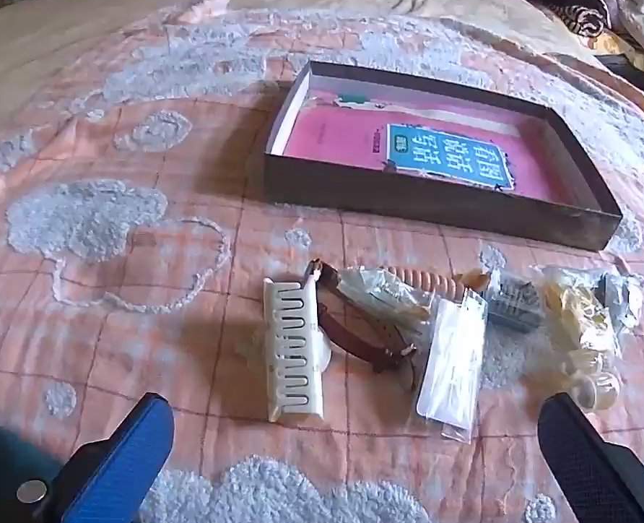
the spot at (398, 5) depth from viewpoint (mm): 928
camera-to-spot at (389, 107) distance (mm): 482
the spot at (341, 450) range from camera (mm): 217
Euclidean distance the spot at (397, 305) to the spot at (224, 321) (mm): 104
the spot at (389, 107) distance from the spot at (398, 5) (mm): 632
